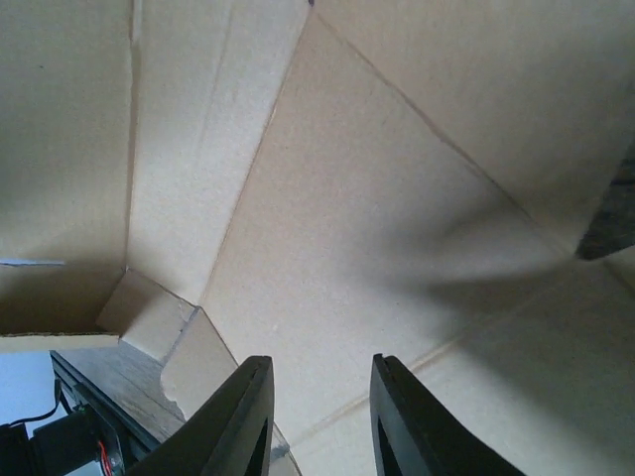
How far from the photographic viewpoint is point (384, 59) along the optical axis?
0.123 meters

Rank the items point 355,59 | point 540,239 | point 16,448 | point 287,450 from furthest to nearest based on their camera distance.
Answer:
point 16,448, point 287,450, point 355,59, point 540,239

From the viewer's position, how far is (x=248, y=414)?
0.231 feet

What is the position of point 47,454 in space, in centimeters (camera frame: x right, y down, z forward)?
(-29.5, 23.9, 42.2)

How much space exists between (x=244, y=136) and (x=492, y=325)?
129 millimetres

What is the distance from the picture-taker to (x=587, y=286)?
9.4 centimetres

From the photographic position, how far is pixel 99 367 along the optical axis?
1.496 feet

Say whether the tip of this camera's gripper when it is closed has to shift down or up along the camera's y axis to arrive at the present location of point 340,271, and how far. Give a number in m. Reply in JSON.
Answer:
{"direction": "up", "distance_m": 0.021}

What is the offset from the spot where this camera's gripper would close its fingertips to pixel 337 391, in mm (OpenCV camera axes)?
(8, 31, 70)

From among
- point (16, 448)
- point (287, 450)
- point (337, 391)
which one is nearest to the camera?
point (337, 391)

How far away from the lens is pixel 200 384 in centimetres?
26.1

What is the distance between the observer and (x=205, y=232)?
8.57 inches

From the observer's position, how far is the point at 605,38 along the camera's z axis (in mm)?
84

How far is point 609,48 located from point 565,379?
0.081 meters

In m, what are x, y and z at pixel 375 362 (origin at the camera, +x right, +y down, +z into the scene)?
(0.014, 0.028, 0.088)

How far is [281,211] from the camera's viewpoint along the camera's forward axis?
0.565 ft

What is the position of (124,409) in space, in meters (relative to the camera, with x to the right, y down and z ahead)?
(-0.204, 0.183, 0.410)

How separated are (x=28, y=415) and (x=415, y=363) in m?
0.816

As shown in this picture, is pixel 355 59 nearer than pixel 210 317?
Yes

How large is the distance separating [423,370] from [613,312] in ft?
0.198

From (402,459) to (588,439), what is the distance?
6.6 centimetres

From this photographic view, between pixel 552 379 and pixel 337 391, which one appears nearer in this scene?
pixel 552 379

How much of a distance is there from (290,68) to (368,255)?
8.1cm

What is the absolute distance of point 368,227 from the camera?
13.9cm

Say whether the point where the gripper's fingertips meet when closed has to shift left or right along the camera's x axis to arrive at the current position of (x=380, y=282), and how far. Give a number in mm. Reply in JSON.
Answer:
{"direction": "right", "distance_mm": 22}

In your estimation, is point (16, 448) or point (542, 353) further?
point (16, 448)

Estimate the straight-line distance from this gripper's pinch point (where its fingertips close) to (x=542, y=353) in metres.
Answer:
0.061
